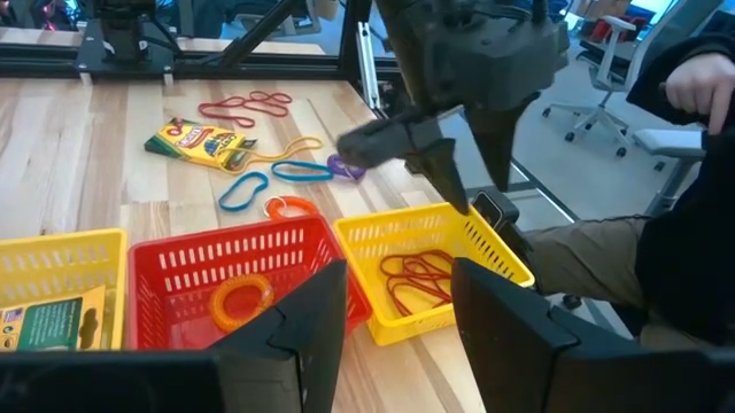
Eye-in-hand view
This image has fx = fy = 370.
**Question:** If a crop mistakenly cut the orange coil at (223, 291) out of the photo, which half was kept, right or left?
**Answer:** right

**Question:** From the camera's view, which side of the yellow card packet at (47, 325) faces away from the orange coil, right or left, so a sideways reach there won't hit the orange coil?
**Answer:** left

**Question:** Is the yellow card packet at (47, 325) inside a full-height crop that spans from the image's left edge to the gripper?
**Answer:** yes

